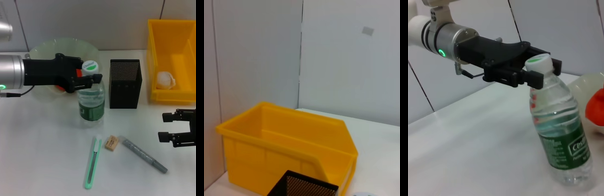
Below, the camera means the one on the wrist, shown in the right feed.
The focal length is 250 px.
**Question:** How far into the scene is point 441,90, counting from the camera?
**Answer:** 87 cm.

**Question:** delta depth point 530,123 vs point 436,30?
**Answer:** 19 cm.

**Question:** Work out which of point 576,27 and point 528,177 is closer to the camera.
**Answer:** Point 528,177.

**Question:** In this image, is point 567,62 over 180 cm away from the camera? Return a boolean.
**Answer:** False

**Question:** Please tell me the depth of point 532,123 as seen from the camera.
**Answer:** 57 cm.

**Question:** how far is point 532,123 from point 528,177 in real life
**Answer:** 18 cm.

